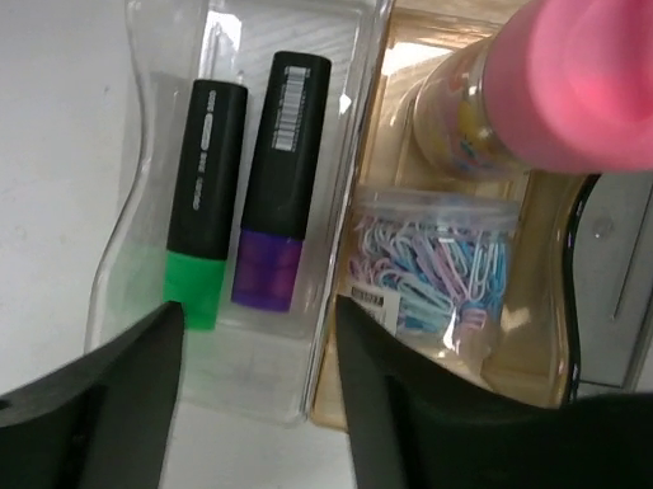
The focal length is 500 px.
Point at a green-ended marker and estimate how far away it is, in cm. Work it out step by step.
Position in the image: (203, 198)
Edges: (174, 200), (233, 208)
Size in the image = sqrt((233 - 174)**2 + (208 - 200)**2) = 60 px
True size ~ 2.3 cm
Distance = focal length * true size / size in the image = 500 * 2.3 / 60 = 19.2 cm
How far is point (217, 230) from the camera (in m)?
0.194
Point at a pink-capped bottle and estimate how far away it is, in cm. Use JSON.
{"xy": [592, 64], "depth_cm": 8.5}
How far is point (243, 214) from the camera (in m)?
0.202
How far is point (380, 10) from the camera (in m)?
0.199
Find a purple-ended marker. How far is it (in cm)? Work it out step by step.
Position in the image: (281, 178)
Edges: (260, 308), (302, 54)
Size in the image = sqrt((302 - 260)**2 + (308 - 54)**2) = 257 px
True size ~ 10.3 cm
Distance = focal length * true size / size in the image = 500 * 10.3 / 257 = 20.0 cm
